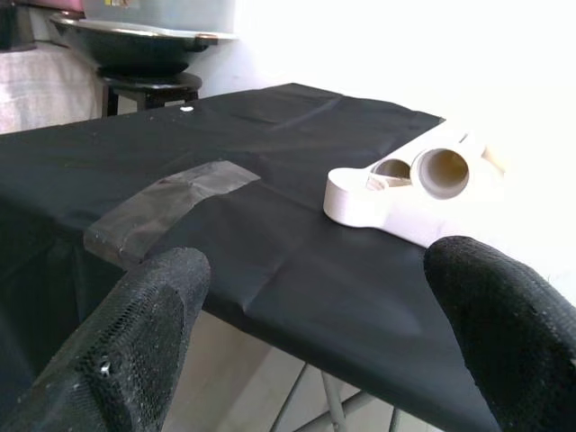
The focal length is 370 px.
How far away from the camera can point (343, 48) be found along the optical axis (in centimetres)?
91.2

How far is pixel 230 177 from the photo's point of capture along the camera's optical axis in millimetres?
376

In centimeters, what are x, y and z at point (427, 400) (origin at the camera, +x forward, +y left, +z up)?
(18.0, -6.8, -9.2)

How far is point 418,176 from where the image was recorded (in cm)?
32.7

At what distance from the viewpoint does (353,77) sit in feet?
3.05

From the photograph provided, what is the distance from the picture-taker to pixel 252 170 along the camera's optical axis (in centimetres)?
40.3

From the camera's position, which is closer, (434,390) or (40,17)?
(434,390)

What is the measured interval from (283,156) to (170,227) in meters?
0.22

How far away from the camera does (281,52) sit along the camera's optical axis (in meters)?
0.97

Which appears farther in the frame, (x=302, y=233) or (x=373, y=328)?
(x=302, y=233)

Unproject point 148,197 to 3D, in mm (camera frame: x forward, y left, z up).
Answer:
(315, 124, 15)

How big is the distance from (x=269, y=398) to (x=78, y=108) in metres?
0.97

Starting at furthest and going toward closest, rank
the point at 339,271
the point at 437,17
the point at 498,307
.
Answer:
1. the point at 437,17
2. the point at 339,271
3. the point at 498,307

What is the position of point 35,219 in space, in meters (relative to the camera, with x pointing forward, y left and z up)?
(0.293, 0.208, -0.003)

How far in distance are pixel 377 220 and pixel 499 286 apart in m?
0.26

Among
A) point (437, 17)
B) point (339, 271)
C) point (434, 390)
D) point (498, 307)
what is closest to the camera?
point (498, 307)

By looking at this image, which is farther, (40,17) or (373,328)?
(40,17)

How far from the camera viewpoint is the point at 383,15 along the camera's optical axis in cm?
85.4

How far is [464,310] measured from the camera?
0.08 metres

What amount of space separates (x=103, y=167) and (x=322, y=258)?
240mm

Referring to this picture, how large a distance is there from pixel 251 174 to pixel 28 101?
0.89 m

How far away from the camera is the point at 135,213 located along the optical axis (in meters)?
0.29

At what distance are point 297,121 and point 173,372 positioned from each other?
60.2 centimetres
